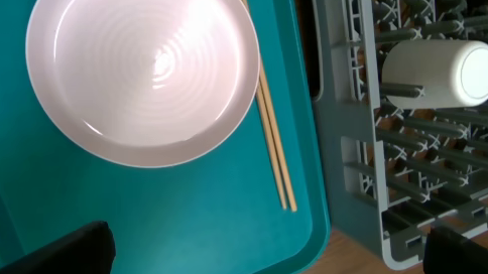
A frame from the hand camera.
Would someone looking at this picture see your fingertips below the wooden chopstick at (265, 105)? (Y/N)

Y

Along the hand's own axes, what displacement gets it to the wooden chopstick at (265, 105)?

Left: 0.5 centimeters; down: 5.9 centimeters; forward: 24.0 centimeters

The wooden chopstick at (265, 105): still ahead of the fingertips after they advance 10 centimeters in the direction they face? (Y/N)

Y

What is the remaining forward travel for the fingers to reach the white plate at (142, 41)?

About 21.7 centimeters

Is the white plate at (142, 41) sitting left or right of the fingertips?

Left

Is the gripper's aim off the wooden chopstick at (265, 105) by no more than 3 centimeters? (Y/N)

N

